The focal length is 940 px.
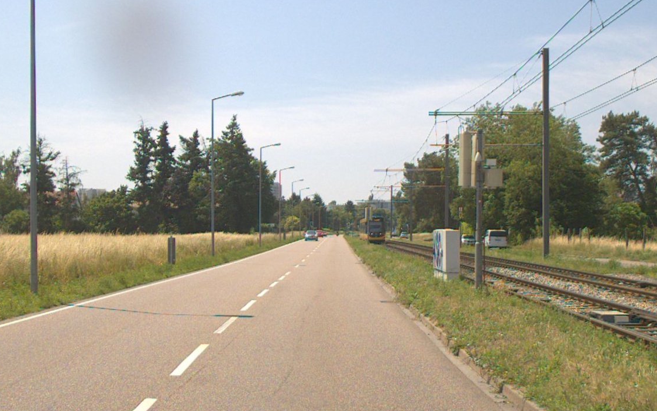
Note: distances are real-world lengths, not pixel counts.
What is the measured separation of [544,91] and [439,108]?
18.6 feet

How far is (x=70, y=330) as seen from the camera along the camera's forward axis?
48.0ft

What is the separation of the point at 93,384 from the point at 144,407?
1.41 metres

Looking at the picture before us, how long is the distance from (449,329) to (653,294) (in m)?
11.9

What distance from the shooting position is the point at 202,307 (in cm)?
1967

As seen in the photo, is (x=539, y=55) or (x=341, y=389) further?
(x=539, y=55)

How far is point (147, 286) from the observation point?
89.2 ft

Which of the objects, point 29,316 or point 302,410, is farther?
point 29,316

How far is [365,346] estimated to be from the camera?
13.3 meters

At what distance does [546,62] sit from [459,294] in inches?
1309

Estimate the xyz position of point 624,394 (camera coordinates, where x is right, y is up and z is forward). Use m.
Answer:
(2.42, -1.47, 7.74)

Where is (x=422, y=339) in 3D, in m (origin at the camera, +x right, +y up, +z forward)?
(1.41, -1.93, 14.17)

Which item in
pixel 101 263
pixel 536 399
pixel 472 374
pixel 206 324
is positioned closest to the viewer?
pixel 536 399

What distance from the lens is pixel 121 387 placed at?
30.5 ft

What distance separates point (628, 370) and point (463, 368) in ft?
9.15

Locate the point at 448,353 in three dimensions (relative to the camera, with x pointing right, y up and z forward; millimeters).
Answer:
(1599, -1886, 12572)

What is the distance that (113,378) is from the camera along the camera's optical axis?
9957mm

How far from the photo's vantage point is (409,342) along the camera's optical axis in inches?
541

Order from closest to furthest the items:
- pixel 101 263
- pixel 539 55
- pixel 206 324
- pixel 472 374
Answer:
pixel 472 374, pixel 206 324, pixel 101 263, pixel 539 55

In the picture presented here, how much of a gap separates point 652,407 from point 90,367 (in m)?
6.26

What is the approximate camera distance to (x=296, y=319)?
17232 mm

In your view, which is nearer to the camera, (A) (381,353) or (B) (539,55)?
(A) (381,353)

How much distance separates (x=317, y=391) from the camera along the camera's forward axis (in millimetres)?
9254
